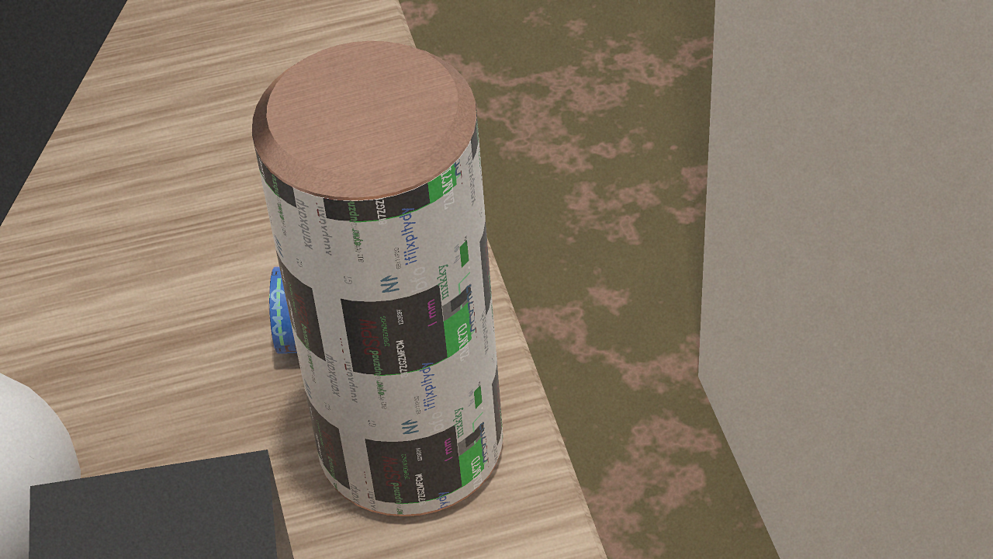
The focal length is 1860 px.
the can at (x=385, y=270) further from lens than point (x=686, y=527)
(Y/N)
N
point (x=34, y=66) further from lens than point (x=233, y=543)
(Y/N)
Y
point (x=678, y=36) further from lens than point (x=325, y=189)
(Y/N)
Y
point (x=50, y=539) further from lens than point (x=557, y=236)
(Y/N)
N
